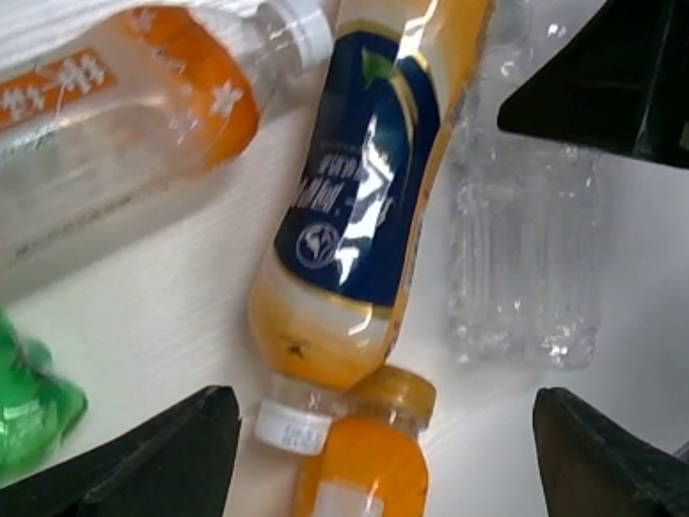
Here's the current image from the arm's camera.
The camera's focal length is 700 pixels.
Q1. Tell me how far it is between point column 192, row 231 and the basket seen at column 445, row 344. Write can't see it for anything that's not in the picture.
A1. can't see it

Q2. Which of these two is further from the camera: the large orange-labelled bottle seen at column 52, row 155, point column 167, row 430? Write can't see it for anything that's not in the picture.
A2. the large orange-labelled bottle seen at column 52, row 155

